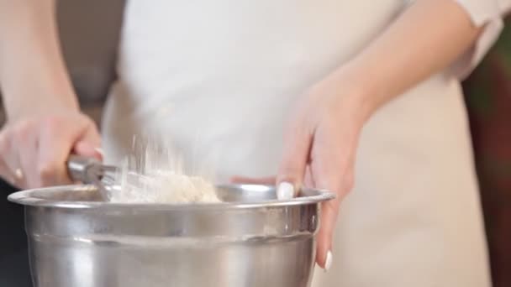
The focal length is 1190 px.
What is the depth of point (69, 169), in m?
1.331
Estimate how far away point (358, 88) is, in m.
1.397
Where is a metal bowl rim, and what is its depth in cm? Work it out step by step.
Location: (159, 206)
Edges: (7, 199), (330, 199)
Span in the image = 330 − 7 = 323 px
Actual span ≈ 29.0 cm
Distance = focal length × actual span ÷ span in the image = 1190 × 29.0 ÷ 323 = 106.8 cm
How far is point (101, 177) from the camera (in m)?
1.258
